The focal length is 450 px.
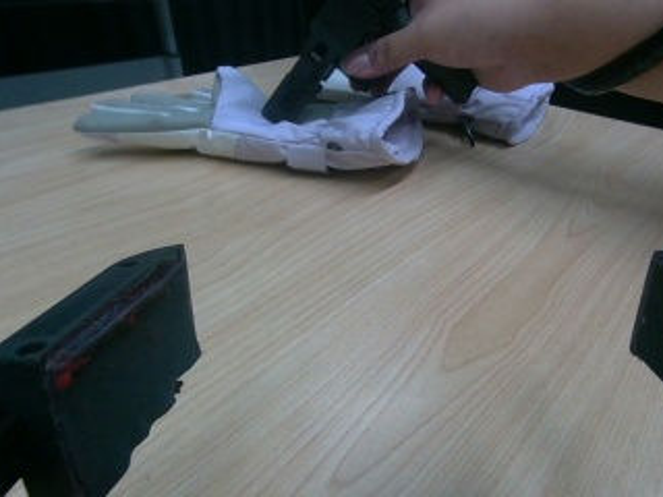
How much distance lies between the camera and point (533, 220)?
25.9cm

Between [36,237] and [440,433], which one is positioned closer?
[440,433]

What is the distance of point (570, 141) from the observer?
14.30 inches

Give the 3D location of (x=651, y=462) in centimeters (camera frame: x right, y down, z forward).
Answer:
(10.0, 6.7, 13.2)

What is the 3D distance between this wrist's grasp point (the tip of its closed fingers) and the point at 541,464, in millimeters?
78

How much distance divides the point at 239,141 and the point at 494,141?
0.21m

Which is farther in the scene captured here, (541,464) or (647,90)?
(647,90)

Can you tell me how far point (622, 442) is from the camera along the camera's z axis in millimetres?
138

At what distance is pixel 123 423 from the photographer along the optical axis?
0.07m

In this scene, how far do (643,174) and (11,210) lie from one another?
0.41 metres

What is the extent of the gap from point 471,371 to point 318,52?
227 mm

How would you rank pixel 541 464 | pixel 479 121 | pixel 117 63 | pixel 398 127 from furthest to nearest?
pixel 117 63 > pixel 479 121 > pixel 398 127 > pixel 541 464

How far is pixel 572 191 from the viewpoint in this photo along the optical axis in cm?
28.8

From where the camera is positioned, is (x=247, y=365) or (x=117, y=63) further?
(x=117, y=63)

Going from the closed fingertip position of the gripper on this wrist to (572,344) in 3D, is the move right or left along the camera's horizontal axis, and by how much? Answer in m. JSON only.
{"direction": "right", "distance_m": 0.078}

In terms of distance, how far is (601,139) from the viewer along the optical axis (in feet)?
1.20

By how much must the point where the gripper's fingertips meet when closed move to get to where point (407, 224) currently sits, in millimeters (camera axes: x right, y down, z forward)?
(24, -21, 146)

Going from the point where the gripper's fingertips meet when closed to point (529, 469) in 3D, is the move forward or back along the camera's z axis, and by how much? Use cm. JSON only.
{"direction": "forward", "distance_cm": 2.0}

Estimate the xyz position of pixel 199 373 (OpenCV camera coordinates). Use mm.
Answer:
(-48, 46, 170)

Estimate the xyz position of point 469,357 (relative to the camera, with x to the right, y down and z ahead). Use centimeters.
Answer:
(5.4, 4.3, 17.2)

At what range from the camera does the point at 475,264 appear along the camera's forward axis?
224 millimetres

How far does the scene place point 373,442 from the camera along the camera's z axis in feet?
0.47

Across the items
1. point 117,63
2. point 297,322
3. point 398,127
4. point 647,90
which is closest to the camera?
point 297,322

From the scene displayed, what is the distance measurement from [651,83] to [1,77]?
65.92 inches

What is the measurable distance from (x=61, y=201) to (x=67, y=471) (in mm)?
269

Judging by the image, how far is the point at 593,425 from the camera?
0.471 feet

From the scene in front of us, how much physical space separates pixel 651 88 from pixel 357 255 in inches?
7.46
